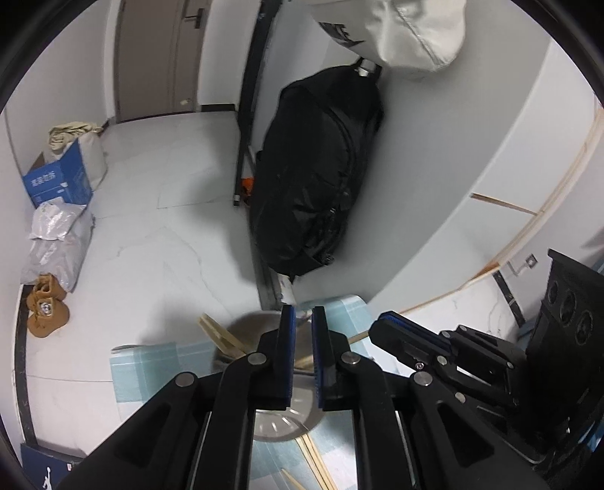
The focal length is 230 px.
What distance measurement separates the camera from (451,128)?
22.6cm

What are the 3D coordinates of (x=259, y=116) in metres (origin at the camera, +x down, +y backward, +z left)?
(-0.731, -1.036, 0.216)

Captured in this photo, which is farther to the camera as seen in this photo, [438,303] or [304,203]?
[438,303]

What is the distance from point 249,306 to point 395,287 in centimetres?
53.5

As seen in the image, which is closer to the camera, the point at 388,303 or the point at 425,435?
the point at 425,435

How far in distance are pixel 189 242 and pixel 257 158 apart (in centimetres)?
52.9

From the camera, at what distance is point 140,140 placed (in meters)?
1.30

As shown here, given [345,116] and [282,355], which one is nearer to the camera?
[282,355]

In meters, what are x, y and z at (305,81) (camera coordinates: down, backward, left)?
(-0.303, -0.316, -0.006)

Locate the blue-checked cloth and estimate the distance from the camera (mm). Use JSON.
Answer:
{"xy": [143, 362], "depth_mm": 256}

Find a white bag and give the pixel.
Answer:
[396, 29]

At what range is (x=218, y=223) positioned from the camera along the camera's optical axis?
0.99 meters

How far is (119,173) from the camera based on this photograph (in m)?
1.03

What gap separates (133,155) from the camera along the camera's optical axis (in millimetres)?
1165

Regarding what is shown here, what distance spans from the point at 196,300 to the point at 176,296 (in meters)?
0.08

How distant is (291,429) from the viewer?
18.2 cm

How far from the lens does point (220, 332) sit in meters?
0.16

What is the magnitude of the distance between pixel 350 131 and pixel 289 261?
299mm

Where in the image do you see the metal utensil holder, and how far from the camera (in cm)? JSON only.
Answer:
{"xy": [241, 332], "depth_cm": 18.3}

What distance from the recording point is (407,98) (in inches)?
10.85
